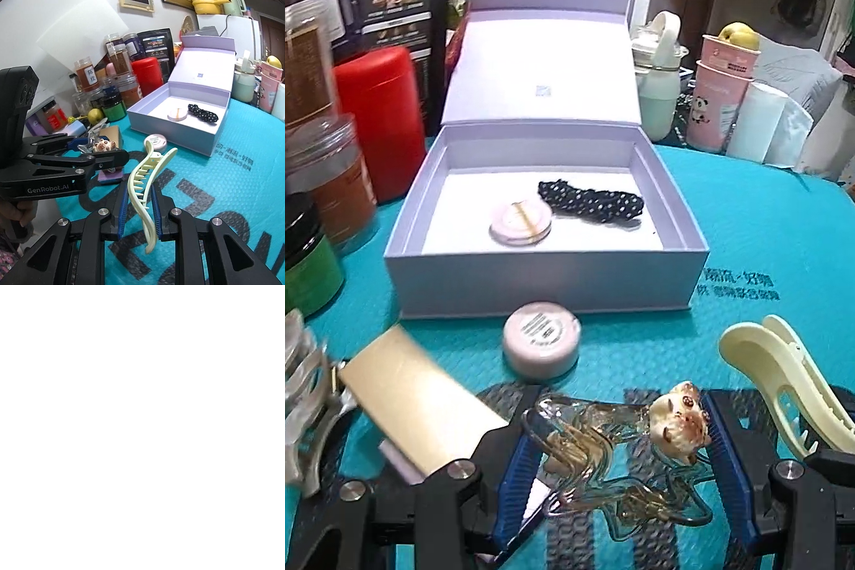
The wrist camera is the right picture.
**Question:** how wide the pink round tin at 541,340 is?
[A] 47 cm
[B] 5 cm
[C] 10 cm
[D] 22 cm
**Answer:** [B] 5 cm

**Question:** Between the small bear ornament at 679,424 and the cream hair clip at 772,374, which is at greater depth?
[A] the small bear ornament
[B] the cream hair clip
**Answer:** [B] the cream hair clip

